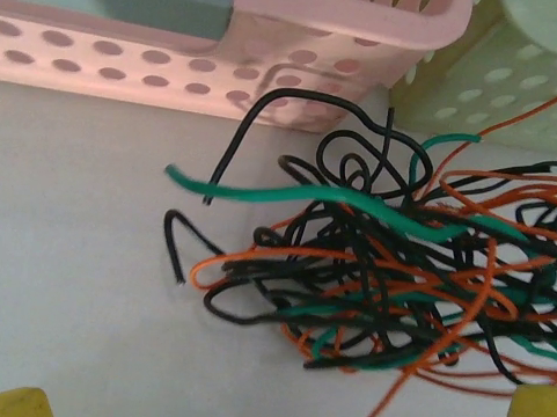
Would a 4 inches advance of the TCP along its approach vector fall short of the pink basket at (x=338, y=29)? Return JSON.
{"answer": false}
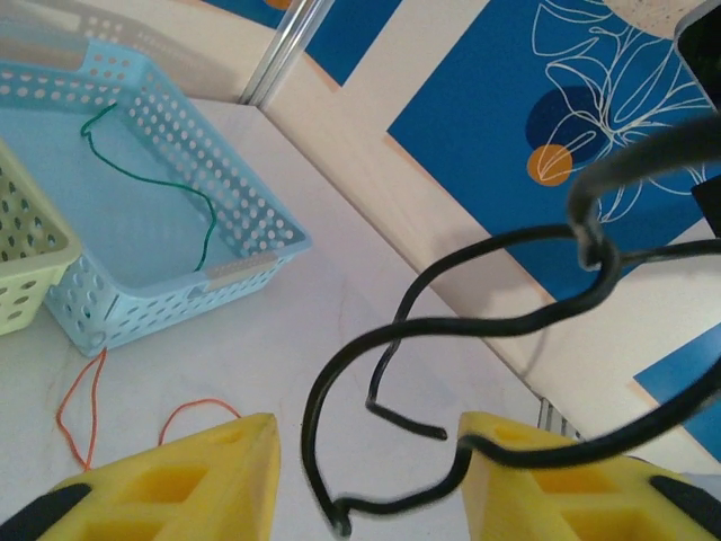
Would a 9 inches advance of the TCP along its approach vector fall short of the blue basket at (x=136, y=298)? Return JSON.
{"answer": false}
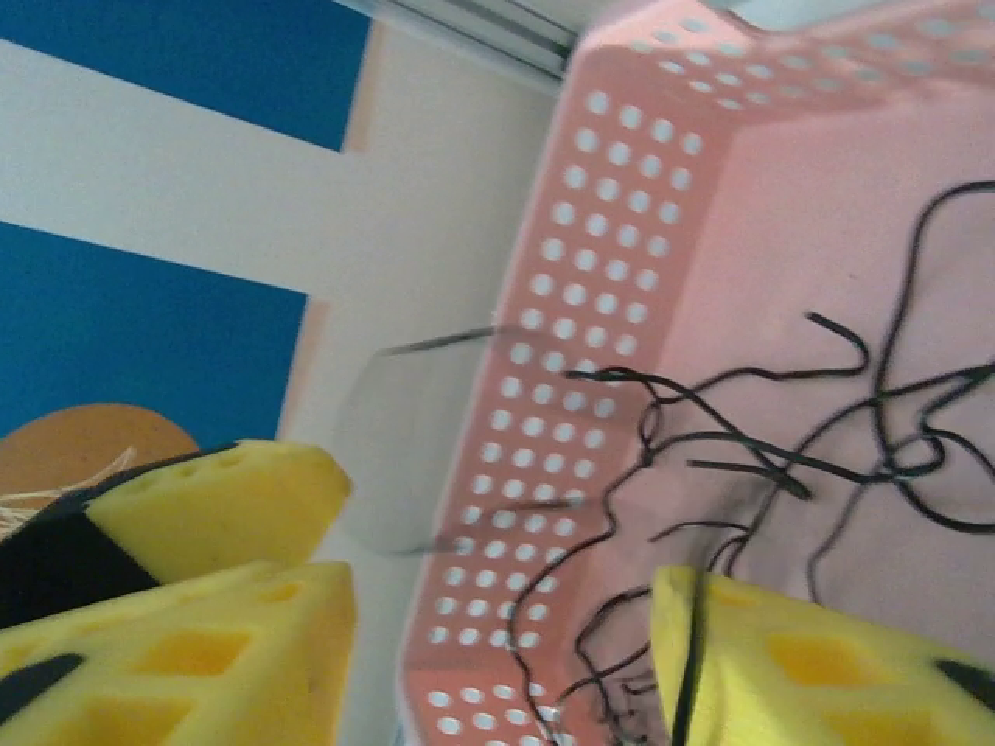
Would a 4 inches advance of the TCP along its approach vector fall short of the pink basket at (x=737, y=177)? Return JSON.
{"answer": true}
